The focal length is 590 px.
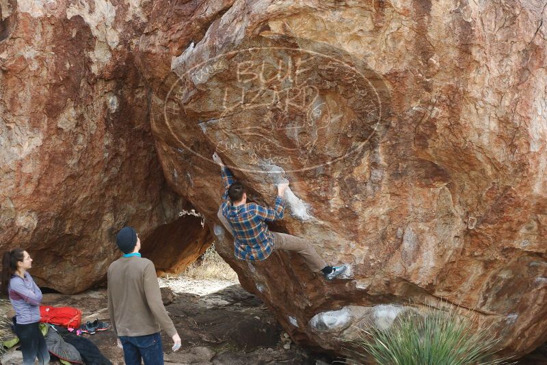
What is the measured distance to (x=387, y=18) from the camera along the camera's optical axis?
461 centimetres

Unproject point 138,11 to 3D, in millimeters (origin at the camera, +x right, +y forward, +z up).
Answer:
(-1519, 6629, 1919)

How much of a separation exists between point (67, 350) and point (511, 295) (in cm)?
414

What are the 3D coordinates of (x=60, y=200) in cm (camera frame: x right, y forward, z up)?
(-233, 644, -20)

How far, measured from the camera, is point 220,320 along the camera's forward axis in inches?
288

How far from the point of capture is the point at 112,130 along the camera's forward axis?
669 cm

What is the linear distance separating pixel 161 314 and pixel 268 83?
210 cm

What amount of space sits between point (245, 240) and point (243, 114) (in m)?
1.09

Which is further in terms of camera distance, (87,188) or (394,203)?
(87,188)

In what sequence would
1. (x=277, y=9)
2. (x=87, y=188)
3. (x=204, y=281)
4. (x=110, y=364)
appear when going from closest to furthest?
(x=277, y=9)
(x=110, y=364)
(x=87, y=188)
(x=204, y=281)

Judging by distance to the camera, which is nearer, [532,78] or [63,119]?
[532,78]

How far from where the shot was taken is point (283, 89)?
4.95 metres

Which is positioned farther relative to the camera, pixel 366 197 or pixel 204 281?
pixel 204 281

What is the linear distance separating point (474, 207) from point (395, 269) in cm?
88

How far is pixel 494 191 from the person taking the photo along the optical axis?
5039 mm

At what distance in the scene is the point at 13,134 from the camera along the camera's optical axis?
6051mm

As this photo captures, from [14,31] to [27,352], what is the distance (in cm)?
317

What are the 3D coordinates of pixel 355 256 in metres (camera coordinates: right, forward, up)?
(0.74, 5.28, -0.66)

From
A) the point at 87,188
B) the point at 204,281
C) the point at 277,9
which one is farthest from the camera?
the point at 204,281

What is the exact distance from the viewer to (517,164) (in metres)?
4.88

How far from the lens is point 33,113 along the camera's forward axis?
6109 millimetres

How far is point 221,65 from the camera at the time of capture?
4.89 m

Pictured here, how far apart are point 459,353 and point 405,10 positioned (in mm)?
2897
